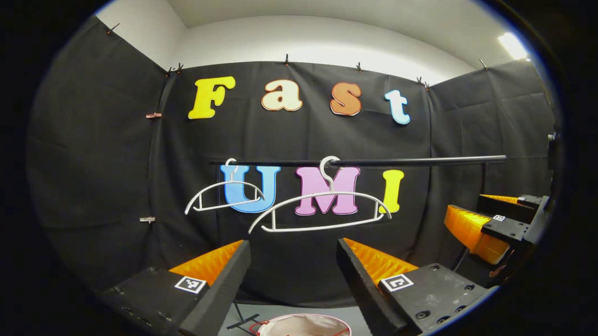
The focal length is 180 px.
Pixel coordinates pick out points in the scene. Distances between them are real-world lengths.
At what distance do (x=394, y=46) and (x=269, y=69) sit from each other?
119.7 cm

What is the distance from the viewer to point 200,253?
34.88 inches

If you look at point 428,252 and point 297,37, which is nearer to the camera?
point 428,252

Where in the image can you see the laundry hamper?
(270,329)

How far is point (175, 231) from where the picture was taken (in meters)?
0.860

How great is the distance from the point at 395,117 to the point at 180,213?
1.518 metres

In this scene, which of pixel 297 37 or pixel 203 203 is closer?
pixel 203 203

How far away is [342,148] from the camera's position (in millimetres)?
987

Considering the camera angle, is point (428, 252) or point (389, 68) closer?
point (428, 252)

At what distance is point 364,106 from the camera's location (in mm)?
1005

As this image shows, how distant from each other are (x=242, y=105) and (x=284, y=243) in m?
0.940

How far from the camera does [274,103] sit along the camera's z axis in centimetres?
97.8

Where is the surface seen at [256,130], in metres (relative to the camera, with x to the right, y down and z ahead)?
(-0.239, -0.240, 0.962)

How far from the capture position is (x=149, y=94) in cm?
75.2

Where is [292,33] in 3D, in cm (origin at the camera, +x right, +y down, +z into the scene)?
(-3.9, -121.4, 104.5)

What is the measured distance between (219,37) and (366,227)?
1.899m

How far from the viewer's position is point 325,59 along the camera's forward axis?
41.05 inches

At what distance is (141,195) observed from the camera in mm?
738
